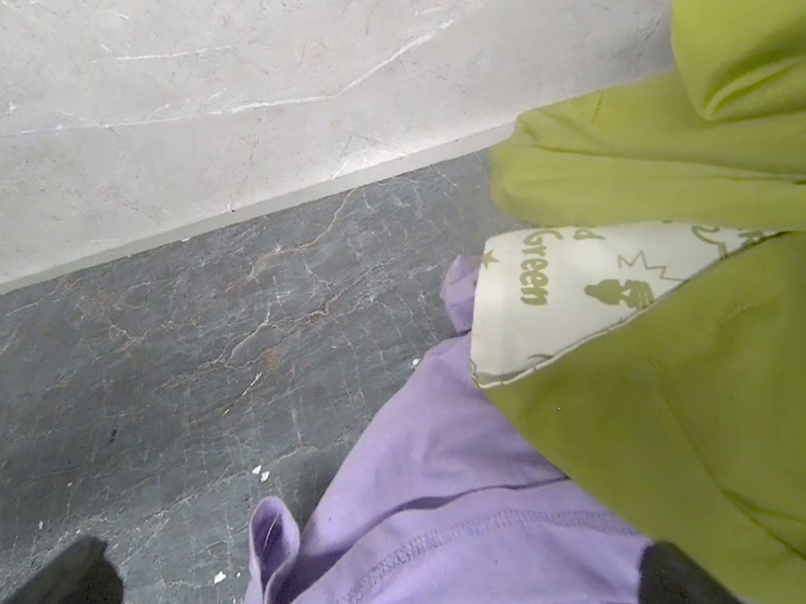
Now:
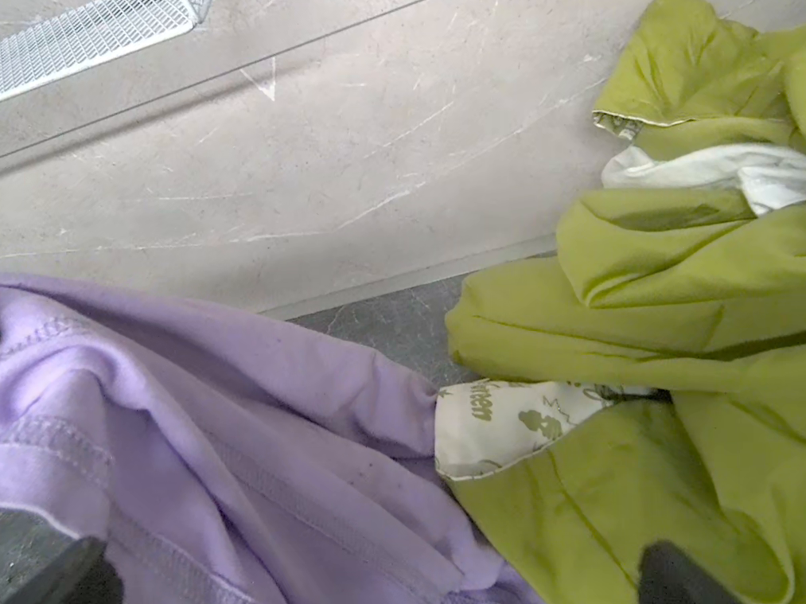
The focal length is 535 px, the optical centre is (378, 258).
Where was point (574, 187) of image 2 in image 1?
[653, 20]
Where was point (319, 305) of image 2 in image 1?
[325, 190]
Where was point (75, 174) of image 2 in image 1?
[10, 29]
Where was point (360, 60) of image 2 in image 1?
out of view
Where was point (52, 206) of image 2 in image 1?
out of view
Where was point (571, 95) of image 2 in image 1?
out of view
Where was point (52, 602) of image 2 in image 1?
on the gripper
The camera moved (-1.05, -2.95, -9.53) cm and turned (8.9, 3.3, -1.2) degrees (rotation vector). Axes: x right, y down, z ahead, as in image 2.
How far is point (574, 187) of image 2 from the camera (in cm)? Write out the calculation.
Match in image 1: (653, 20)
Lens distortion: small, but non-square pixels can throw off triangulation
Estimated depth ≈ 49.5 cm
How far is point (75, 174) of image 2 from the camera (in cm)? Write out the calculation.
Match in image 1: (10, 29)
Lens distortion: small, but non-square pixels can throw off triangulation
Estimated depth ≈ 48.9 cm
